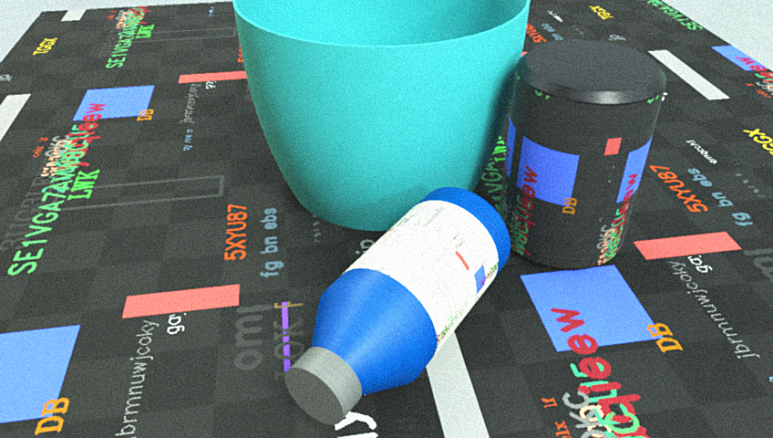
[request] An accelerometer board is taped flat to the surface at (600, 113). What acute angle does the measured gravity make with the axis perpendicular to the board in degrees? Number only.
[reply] 90
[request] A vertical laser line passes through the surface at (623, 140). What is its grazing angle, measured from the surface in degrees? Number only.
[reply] 0
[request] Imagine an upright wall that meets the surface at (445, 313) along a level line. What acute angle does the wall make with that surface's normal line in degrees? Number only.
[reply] 70
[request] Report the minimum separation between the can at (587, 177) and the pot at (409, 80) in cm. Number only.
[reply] 0.5
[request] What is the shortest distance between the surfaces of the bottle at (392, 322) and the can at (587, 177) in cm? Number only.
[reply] 2.7
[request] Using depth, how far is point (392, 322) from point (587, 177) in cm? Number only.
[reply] 13.0
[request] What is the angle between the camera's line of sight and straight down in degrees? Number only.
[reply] 53
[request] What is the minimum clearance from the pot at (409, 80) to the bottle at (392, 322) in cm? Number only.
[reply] 1.4
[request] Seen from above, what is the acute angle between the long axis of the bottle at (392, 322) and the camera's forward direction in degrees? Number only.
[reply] 33
